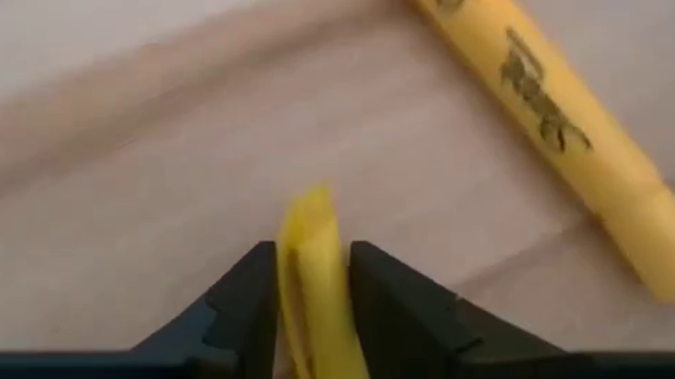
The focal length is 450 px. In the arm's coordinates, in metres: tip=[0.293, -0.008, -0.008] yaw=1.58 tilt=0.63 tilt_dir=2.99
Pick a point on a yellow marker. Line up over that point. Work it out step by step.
Yellow marker: at (311, 297)
Where the gripper would land: (317, 265)
Gap right in the picture ≈ -0.002 m
Gap up in the picture ≈ -0.007 m
Picture right, in the arm's axes = (cos(yaw), sin(yaw)) = (cos(1.58), sin(1.58)) = (-0.009, 1.000)
Picture up, in the arm's axes = (-sin(yaw), cos(yaw)) = (-1.000, -0.009)
Move = gap right × picture right + gap up × picture up = -0.002 × (-0.009, 1.000) + (-0.007) × (-1.000, -0.009) = (0.007, -0.002) m
Target = tip + move = (0.293, -0.008) + (0.007, -0.002) = (0.300, -0.010) m
Distance to move = √(0.007² + (-0.002)²) = 0.007 m
Lined up before the move (within 0.02 m)? 0.007 < 0.02, so yes
